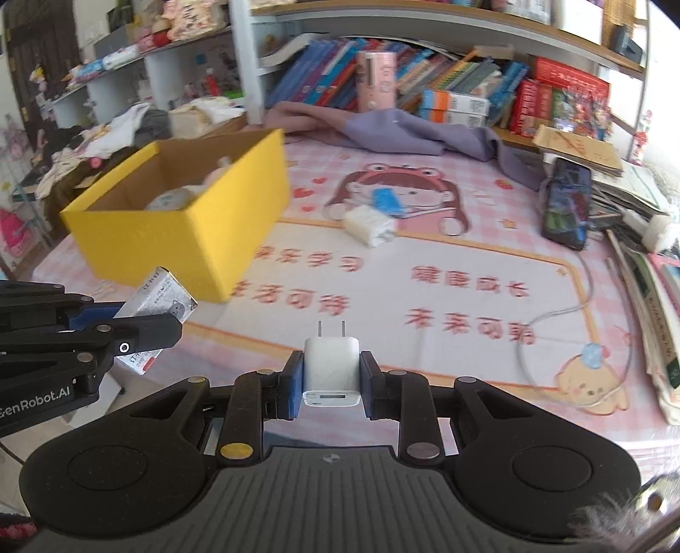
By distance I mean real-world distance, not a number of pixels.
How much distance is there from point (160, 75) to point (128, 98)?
0.420 metres

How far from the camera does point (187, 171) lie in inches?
18.34

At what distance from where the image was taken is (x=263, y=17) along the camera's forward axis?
1.880ft

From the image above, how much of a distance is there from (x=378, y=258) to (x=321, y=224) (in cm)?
10.2

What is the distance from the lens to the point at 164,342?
6.09 inches

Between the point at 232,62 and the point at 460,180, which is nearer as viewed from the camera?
the point at 460,180

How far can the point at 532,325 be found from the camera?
285 mm

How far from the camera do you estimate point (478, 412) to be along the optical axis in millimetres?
69

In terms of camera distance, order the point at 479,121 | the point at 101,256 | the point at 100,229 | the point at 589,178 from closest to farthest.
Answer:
the point at 100,229
the point at 101,256
the point at 589,178
the point at 479,121

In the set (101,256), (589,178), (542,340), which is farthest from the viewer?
(589,178)

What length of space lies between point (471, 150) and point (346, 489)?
2.174 ft

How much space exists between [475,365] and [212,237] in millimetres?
273

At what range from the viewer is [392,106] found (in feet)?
2.045

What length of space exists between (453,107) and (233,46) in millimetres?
773

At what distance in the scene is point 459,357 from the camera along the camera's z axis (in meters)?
0.270

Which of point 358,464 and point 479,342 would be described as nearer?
point 358,464

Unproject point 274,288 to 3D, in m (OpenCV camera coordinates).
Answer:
(-0.061, 0.005, 0.345)

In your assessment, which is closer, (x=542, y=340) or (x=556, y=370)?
(x=556, y=370)

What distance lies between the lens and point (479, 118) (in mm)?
581

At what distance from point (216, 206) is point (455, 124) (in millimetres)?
534

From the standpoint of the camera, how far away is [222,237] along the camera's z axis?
11.99 inches

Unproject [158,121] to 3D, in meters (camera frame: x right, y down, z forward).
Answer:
(-0.497, -0.469, 0.739)

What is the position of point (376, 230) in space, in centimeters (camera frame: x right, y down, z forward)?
(5.5, -6.3, 37.0)
